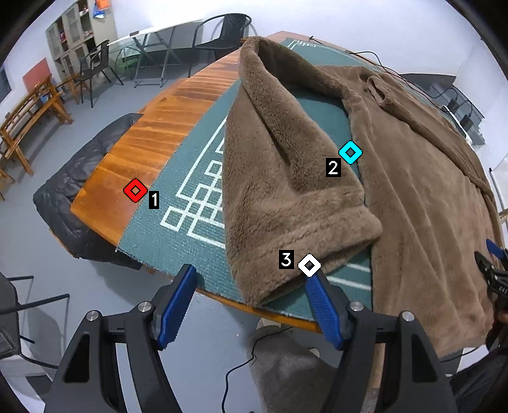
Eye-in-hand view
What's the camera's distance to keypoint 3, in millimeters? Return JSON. {"answer_mm": 113}
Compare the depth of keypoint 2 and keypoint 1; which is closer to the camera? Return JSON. {"answer": "keypoint 1"}
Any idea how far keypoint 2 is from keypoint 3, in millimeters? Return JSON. {"answer_mm": 152}
